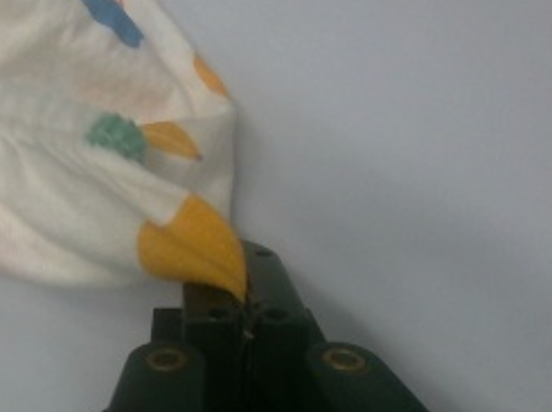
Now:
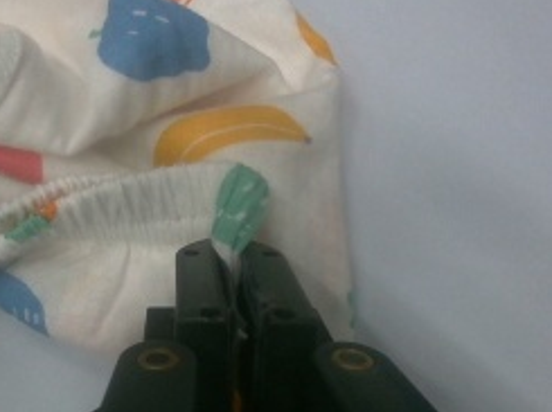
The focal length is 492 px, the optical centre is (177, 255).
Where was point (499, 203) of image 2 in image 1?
[376, 213]
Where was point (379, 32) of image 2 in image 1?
[276, 70]
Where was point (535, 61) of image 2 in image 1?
[407, 92]
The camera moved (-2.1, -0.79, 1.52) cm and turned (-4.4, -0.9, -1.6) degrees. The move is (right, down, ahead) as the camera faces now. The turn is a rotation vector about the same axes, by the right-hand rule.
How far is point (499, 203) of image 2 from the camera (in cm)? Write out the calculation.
Match in image 1: (376, 213)
Lens distortion: small
With the camera's turn undone = (376, 213) rotated by (4.4, 0.9, 1.6) degrees = (389, 180)
Disparity in x = 389 − 499 = -110 px
Pixels from centre = 389 − 177 = 212 px
Depth = (focal length × move right − pixels from centre × move ahead) / disparity = (492 × (-2.1) − 212 × 1.52) / (-110) = (-1033.2 − 322.24) / (-110) = -1355.44 / (-110) = 12.3 cm
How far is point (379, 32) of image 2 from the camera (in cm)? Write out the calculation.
Match in image 1: (276, 70)
Lens distortion: small
With the camera's turn undone = (276, 70) rotated by (4.4, 0.9, 1.6) degrees = (293, 28)
Disparity in x = 293 − 379 = -86 px
Pixels from centre = 293 − 177 = 116 px
Depth = (focal length × move right − pixels from centre × move ahead) / disparity = (492 × (-2.1) − 116 × 1.52) / (-86) = (-1033.2 − 176.32) / (-86) = -1209.52 / (-86) = 14.1 cm
